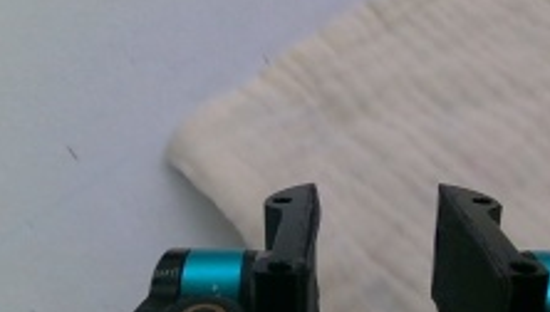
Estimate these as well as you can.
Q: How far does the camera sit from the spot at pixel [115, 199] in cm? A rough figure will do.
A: 15 cm
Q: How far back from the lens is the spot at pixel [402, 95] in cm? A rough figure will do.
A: 17 cm
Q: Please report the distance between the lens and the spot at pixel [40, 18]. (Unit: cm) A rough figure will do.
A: 19 cm
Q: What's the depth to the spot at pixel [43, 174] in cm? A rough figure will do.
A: 16 cm
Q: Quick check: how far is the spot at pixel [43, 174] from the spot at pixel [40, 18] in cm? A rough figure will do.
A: 7 cm
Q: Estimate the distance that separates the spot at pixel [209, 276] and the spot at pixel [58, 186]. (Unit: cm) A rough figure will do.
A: 9 cm
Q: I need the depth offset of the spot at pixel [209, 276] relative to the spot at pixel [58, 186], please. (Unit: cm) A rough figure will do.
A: -7 cm
